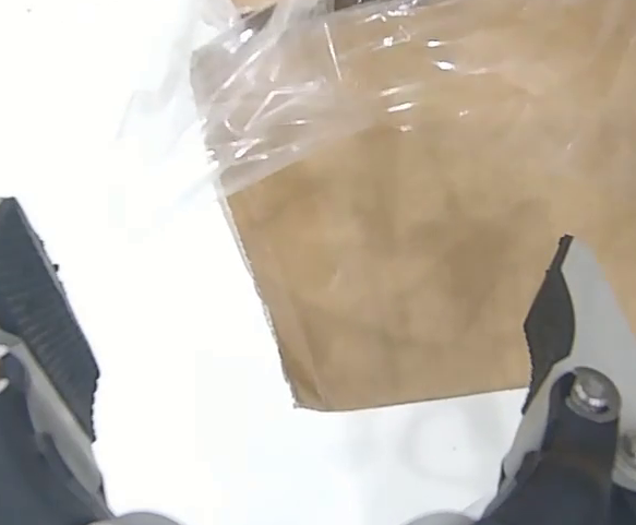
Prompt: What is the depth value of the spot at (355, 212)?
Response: Somewhere near 0.163 meters.

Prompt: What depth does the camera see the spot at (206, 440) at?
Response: Depth: 0.363 meters.

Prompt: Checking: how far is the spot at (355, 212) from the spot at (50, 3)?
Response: 0.338 meters

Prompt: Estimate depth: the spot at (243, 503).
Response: It's roughly 0.361 meters from the lens.

